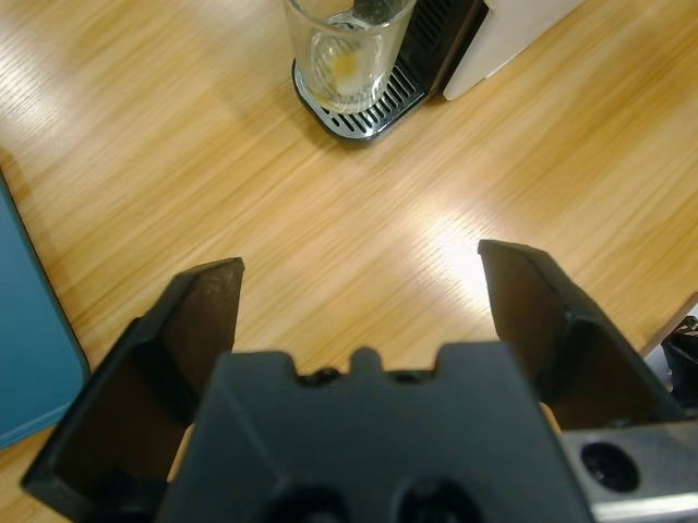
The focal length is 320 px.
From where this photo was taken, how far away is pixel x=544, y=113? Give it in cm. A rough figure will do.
27 cm or so.
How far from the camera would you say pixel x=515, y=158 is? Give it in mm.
Maybe 273 mm.
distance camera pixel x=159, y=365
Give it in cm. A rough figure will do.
8 cm.
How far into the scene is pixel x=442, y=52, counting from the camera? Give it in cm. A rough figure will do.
I'd estimate 20 cm.
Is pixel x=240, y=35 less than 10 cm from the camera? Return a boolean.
false
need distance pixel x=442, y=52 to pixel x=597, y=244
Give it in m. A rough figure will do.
Roughly 0.20 m in a straight line.
